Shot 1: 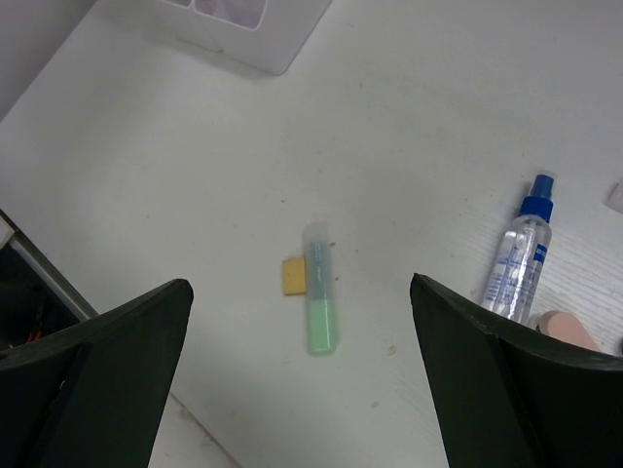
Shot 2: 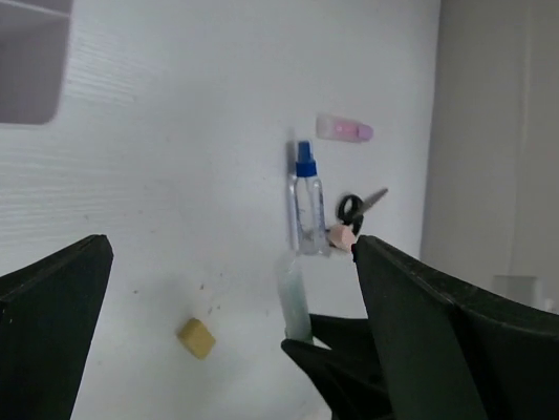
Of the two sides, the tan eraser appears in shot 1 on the right.
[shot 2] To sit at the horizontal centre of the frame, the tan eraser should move right.
